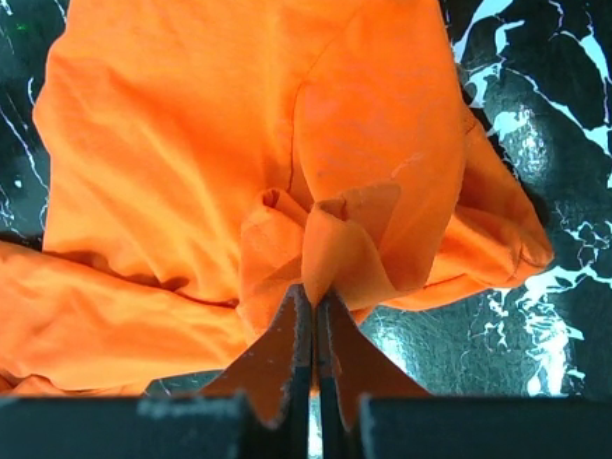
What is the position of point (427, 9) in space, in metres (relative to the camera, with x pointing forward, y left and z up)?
(0.179, -0.040, 0.073)

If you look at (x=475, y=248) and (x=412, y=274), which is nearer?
(x=412, y=274)

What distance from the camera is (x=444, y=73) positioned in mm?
181

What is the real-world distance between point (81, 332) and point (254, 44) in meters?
0.238

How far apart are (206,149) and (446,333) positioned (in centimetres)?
15.1

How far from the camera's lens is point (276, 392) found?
0.078 metres

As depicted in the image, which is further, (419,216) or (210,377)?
(210,377)

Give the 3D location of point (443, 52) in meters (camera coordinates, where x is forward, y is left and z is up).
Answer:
(0.180, -0.046, 0.059)

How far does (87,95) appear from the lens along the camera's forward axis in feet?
0.796

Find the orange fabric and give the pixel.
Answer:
(219, 94)

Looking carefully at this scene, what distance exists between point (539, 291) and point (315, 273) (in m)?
0.153

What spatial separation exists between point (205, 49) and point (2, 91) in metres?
0.139

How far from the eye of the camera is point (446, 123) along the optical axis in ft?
0.594

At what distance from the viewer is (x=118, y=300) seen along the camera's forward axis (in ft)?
1.090

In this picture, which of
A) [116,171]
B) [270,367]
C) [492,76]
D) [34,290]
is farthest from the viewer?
[34,290]

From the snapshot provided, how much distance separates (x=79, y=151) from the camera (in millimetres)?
255

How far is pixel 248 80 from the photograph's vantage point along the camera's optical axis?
225mm

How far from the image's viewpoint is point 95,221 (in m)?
0.304
